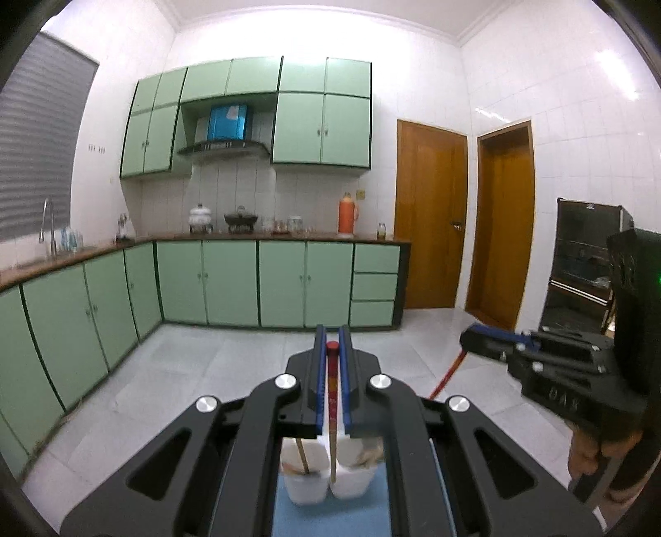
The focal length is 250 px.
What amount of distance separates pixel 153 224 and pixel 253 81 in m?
1.786

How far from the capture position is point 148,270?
5.561ft

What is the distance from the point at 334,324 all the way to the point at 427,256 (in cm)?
130.8

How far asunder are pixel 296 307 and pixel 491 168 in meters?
2.568

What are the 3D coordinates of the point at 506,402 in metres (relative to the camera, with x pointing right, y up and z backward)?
(1.067, -0.805, -1.120)

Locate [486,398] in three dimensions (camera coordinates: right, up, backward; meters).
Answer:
(0.943, -0.780, -1.190)

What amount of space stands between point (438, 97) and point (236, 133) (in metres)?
2.262

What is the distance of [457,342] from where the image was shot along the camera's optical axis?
1950 millimetres

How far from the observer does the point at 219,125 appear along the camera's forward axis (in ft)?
6.046

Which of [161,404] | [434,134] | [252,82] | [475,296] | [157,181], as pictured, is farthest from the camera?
[475,296]

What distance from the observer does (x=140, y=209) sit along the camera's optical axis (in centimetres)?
213.6

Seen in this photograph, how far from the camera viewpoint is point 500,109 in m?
1.782

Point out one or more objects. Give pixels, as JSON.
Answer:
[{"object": "white two-cup holder", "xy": [326, 483]}, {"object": "blue mat", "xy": [331, 516]}, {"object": "red-topped chopstick", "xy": [331, 384]}, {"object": "black rack", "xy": [583, 264]}]

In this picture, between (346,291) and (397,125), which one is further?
(397,125)

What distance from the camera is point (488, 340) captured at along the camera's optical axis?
0.148 meters

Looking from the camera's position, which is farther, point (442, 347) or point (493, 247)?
point (493, 247)

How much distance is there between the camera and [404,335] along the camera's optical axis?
209.2cm

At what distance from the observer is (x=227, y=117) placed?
72.19 inches
